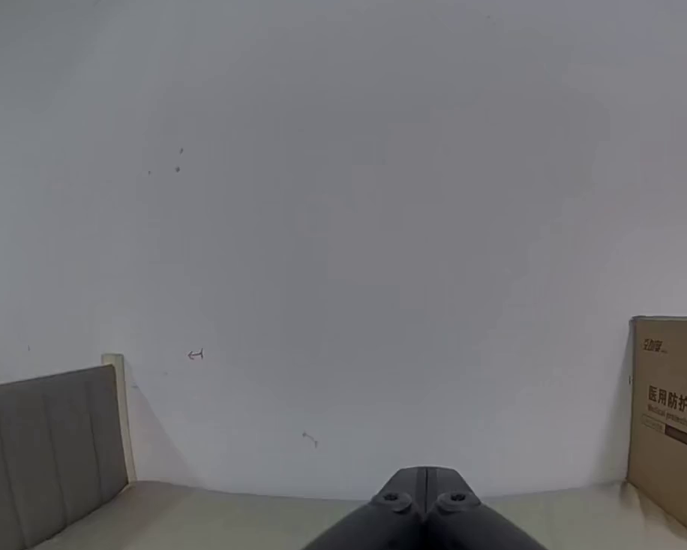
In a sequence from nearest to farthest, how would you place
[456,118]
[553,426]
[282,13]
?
[553,426], [456,118], [282,13]

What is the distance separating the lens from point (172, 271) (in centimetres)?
122.3

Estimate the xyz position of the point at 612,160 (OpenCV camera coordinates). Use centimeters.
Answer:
(77.7, -34.8, 105.0)

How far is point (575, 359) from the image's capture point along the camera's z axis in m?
1.03

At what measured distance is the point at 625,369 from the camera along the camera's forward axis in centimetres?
100.4

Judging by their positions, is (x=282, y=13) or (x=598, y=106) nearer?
(x=598, y=106)

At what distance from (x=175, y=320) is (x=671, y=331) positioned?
1.36 m

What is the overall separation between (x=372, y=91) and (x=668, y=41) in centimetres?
107.0

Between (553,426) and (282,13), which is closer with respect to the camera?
(553,426)

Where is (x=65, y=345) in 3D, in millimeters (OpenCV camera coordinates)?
(-960, 226, 1266)

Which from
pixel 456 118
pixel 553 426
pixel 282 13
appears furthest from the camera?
pixel 282 13

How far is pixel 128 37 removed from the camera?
134.1 centimetres

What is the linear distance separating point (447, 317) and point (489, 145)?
499 millimetres

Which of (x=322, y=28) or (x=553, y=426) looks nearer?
(x=553, y=426)

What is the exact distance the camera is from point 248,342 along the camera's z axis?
3.844ft

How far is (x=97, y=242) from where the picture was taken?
1274 mm

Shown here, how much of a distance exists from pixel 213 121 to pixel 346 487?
3.749 feet

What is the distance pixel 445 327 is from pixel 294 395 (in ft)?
1.49

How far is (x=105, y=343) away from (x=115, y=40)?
3.613 feet

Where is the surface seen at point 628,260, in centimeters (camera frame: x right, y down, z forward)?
(80.7, -4.6, 102.4)

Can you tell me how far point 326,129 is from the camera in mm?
1187

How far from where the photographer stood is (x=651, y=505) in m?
0.78

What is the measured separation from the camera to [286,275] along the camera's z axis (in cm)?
116.9
